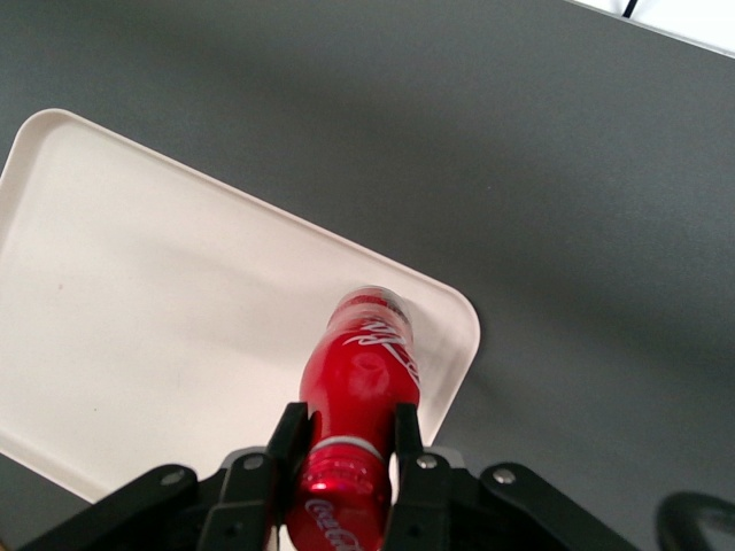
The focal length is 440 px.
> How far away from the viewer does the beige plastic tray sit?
328 millimetres
